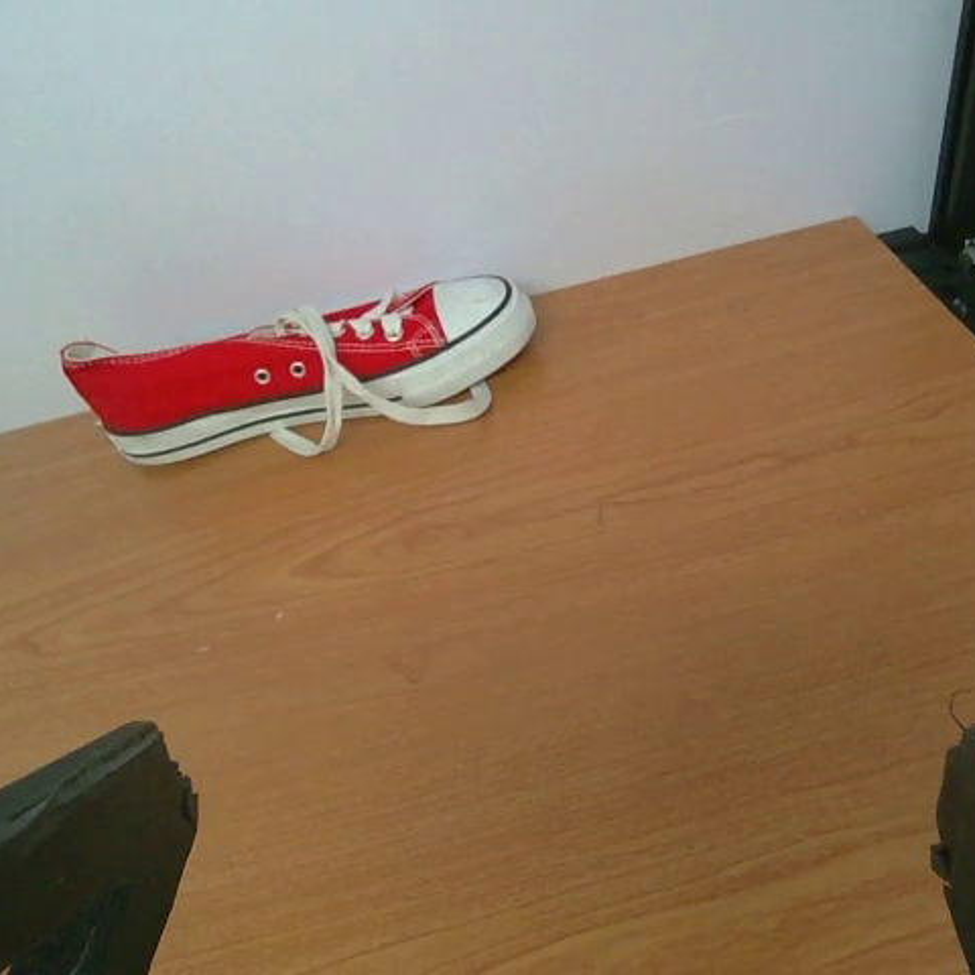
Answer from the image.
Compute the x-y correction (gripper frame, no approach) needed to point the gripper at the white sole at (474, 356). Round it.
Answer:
left by 0.05 m and down by 0.05 m
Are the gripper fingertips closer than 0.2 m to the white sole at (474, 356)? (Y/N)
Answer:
N
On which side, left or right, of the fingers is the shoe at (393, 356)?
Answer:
left
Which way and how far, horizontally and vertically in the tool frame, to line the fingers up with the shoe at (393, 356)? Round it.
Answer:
left by 0.09 m and down by 0.05 m
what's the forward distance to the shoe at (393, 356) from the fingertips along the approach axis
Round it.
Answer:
roughly 0.33 m
